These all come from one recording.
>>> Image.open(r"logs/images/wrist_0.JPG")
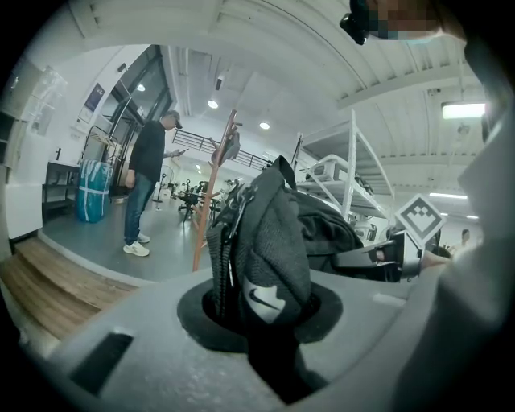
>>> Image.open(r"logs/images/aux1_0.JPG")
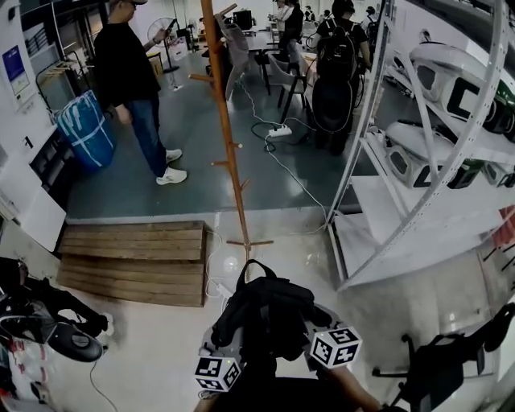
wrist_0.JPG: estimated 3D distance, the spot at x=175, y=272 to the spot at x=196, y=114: 705.8 cm
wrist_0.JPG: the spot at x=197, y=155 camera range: 541.2 cm
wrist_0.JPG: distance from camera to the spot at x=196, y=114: 505.0 cm
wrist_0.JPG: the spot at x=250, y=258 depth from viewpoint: 6.4 cm
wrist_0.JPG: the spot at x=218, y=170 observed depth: 68.0 cm
